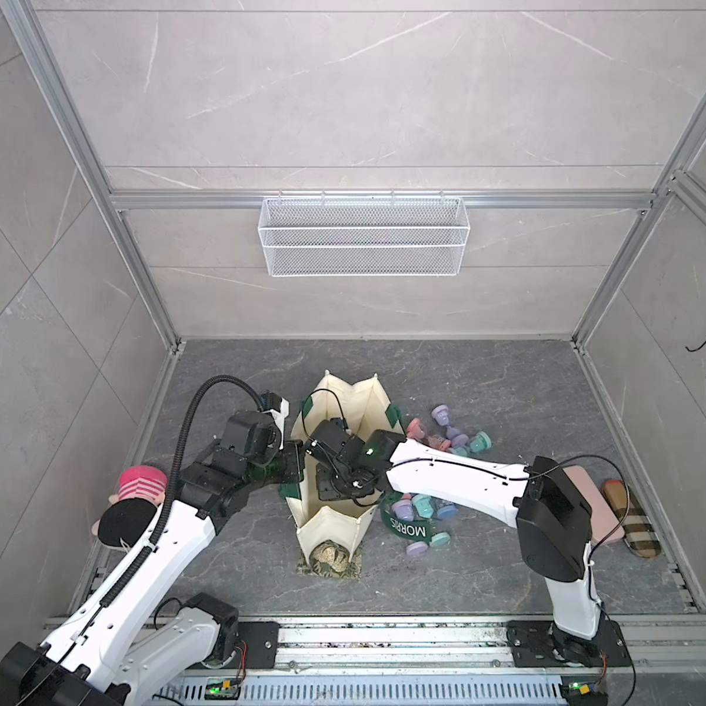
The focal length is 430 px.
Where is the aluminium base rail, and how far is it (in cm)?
(303, 658), 74.3 cm
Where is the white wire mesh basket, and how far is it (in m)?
(435, 238), 0.911 m
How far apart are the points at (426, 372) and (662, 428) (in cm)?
55.5
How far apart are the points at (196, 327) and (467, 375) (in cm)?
78.0
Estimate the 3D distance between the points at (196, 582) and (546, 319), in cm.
109.5
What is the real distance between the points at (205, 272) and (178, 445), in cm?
68.2
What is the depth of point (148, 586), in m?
0.444
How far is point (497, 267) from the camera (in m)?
1.092
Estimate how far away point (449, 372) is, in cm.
115.9
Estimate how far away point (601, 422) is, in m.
1.070
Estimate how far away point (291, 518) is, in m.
0.677
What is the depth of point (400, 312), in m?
1.201
